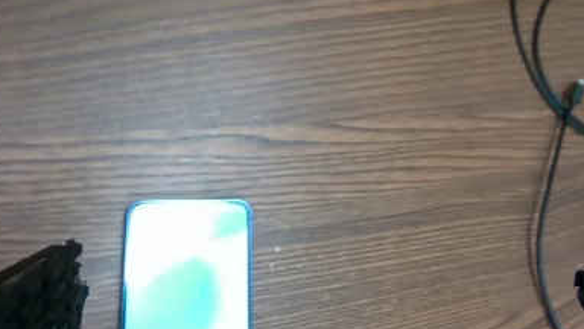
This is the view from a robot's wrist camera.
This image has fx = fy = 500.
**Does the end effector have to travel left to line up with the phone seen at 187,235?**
Yes.

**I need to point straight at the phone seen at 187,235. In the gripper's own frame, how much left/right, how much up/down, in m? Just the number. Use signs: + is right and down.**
(-0.081, 0.138)

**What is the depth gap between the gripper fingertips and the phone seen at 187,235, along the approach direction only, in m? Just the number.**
0.166

